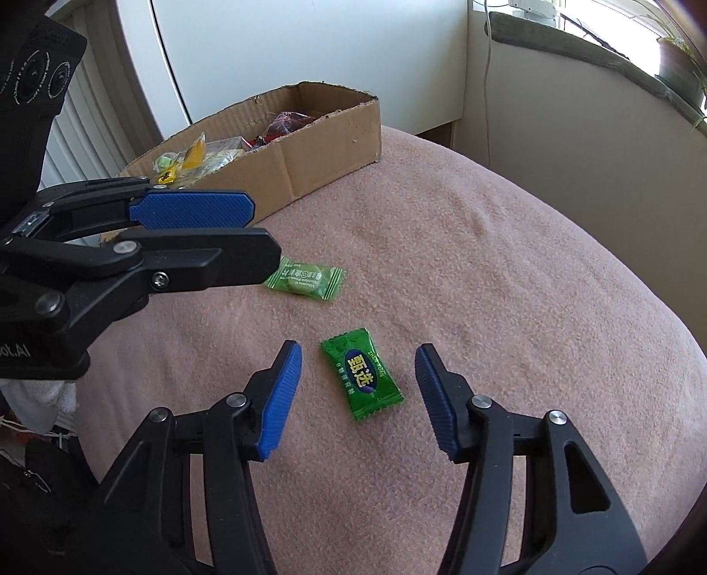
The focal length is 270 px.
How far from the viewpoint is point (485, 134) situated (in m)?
0.544

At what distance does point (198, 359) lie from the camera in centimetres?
13.8

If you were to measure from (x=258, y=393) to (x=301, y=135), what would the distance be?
6.58 inches

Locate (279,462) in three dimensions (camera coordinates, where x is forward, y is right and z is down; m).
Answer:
(0.104, -0.036, 0.086)

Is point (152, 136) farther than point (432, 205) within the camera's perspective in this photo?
Yes

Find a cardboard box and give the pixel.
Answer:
[318, 155]

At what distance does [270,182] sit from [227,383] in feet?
0.457

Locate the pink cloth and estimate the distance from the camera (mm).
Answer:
(508, 266), 156 mm

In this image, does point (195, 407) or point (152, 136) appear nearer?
point (195, 407)

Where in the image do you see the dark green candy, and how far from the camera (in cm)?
[363,374], 12.5 cm

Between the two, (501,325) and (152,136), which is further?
(152,136)

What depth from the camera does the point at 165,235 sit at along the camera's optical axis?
6.2cm

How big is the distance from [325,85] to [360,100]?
2.64 inches

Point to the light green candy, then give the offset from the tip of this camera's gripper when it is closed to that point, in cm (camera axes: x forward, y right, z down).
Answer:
(307, 281), offset (3.2, -2.9, -3.6)

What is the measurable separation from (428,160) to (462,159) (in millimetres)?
35

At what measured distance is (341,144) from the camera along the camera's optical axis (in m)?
0.201

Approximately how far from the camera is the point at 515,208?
7.37 inches

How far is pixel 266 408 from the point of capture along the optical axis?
0.071 meters

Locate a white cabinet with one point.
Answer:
(287,44)

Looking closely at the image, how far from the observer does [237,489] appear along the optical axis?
0.138 ft

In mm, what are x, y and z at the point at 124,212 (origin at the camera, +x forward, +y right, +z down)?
(84, -101, -29)

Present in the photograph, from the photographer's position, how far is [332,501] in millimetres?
92
